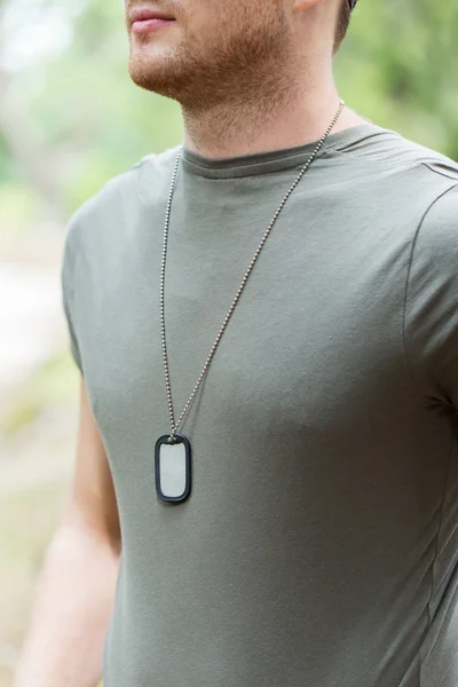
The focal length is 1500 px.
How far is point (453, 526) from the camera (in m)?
1.107
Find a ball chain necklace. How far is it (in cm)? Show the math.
Pixel: (175, 441)
Edge pixels: (158, 496), (340, 101)
Size in pixels = √((340 - 158)² + (496 - 101)²) = 435 px
Real size ≈ 33.4 cm
Distance from the camera = focal length × real size / size in pixels = 1500 × 33.4 / 435 = 115.2 cm
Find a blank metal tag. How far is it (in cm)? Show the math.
Pixel: (173, 468)
Edge pixels: (174, 502), (175, 434)
Size in pixels = √((175 - 174)² + (502 - 434)²) = 68 px
Real size ≈ 5.2 cm
Distance from the camera = focal length × real size / size in pixels = 1500 × 5.2 / 68 = 114.7 cm
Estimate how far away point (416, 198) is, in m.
1.078
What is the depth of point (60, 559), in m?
1.315
